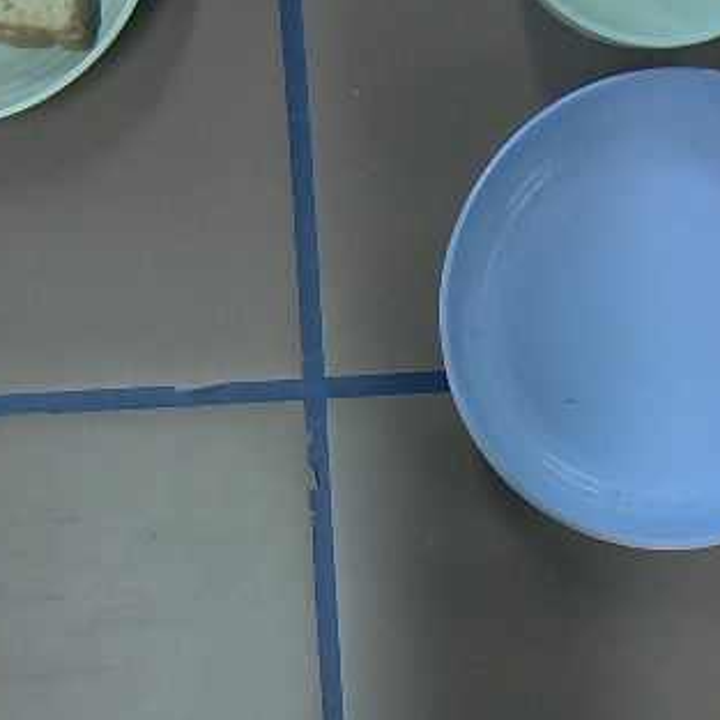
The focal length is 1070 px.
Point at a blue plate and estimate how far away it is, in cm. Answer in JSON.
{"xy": [677, 293], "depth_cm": 48.7}
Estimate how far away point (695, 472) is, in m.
0.493
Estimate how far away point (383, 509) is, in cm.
50.3
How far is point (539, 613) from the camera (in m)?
0.510
